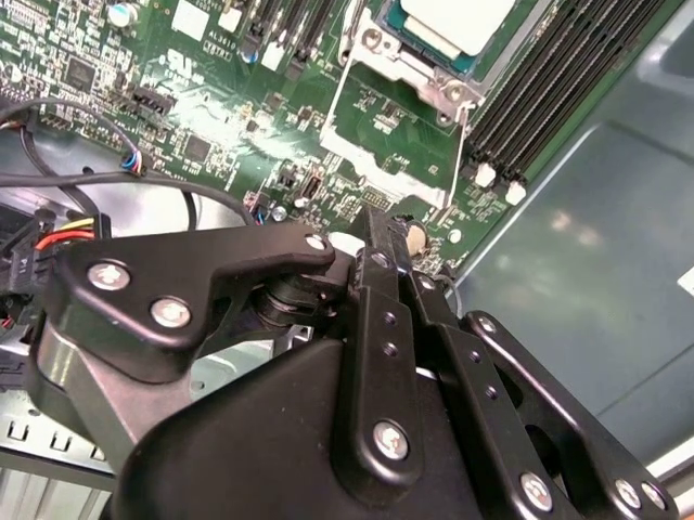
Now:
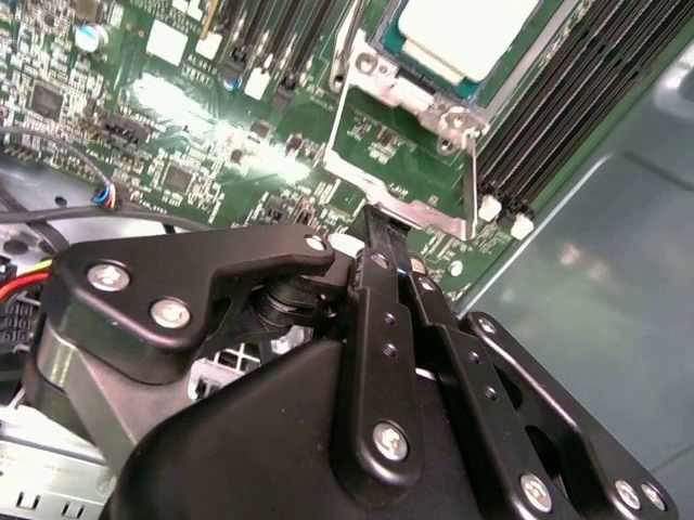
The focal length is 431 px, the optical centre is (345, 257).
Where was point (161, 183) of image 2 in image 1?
[181, 152]
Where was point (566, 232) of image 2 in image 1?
[557, 199]
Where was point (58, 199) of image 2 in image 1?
[85, 169]
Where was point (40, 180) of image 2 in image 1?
[71, 149]
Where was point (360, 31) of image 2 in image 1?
[366, 10]
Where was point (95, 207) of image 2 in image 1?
[122, 173]
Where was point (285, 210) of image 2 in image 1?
[296, 178]
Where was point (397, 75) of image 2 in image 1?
[400, 50]
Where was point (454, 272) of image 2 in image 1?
[453, 239]
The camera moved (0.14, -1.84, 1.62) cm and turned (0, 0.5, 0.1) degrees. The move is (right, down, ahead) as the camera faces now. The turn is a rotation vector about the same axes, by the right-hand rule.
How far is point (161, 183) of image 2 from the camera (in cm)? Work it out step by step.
Same point in image 1: (181, 152)
Lens distortion: small
Corrected for the turn = (181, 152) rotated by (0, -0.5, -0.1) degrees = (176, 152)
Shift in y = 152 - 183 = -31 px
Pixels from centre = 152 - 257 = -105 px
Depth = (focal length * move down - pixels from centre * move ahead) / shift = (431 * (-1.84) - (-105) * 1.62) / (-31) = (-793.04 - (-170.1)) / (-31) = -622.94 / (-31) = 20.1 cm
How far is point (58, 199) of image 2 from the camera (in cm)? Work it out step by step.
Same point in image 1: (85, 169)
Lens distortion: small
Corrected for the turn = (85, 169) rotated by (0, -0.5, -0.1) degrees = (80, 169)
Shift in y = 169 - 199 = -30 px
Pixels from centre = 169 - 257 = -88 px
Depth = (focal length * move down - pixels from centre * move ahead) / shift = (431 * (-1.84) - (-88) * 1.62) / (-30) = (-793.04 - (-142.56)) / (-30) = -650.48 / (-30) = 21.7 cm
